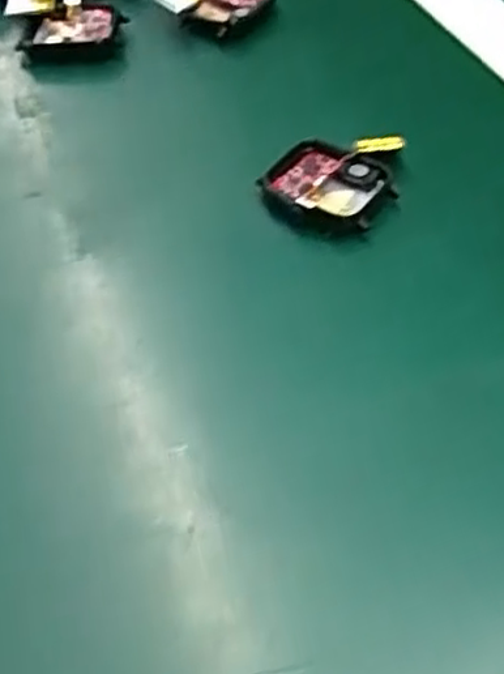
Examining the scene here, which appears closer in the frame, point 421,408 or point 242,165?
point 421,408

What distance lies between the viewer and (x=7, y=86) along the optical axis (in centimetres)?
38.2

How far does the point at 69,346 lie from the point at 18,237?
57mm

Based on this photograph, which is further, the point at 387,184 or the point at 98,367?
the point at 387,184

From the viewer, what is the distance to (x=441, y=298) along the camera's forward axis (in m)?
0.294

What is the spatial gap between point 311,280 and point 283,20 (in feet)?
0.569

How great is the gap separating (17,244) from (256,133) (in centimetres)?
11.4

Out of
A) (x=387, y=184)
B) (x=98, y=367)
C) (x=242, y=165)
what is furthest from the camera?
(x=242, y=165)

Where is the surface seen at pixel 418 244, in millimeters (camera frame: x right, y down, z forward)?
(61, -34, 311)

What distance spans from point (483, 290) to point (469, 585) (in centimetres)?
10.8

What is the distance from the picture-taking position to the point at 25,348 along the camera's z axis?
0.293 metres

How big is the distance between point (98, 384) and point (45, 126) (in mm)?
131

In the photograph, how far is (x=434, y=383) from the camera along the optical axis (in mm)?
275

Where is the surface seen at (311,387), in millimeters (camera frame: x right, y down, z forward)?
(20, 16, 287)

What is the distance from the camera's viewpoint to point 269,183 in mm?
324

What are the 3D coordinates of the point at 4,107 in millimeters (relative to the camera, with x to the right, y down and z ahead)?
(-104, -97, 369)

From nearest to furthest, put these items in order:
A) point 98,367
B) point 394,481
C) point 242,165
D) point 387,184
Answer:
point 394,481 < point 98,367 < point 387,184 < point 242,165

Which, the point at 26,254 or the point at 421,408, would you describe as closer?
the point at 421,408

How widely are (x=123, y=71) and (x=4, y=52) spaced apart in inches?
2.13

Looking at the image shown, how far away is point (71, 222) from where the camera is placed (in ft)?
1.045

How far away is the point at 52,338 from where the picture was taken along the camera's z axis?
292 millimetres

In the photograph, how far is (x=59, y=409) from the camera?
28.4cm

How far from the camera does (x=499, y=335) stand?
0.935ft
